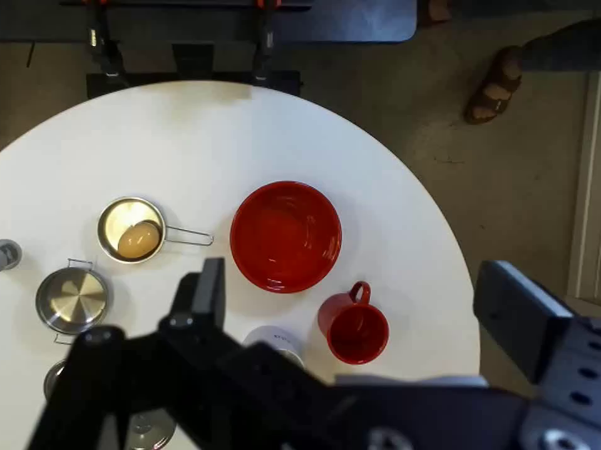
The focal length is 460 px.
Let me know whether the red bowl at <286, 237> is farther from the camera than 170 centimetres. no
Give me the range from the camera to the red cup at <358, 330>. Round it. 67 centimetres
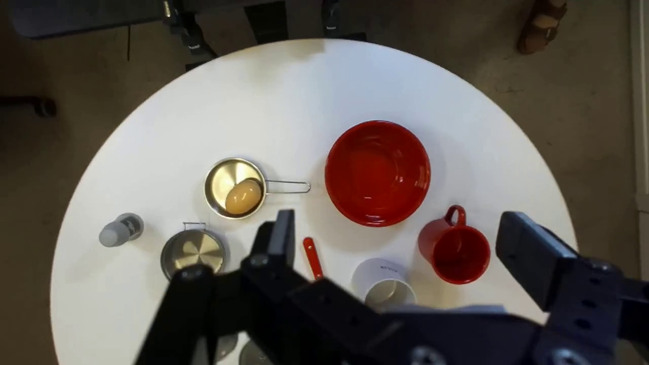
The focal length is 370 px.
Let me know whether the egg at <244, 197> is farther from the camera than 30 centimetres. yes
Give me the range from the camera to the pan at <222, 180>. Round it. 61 centimetres
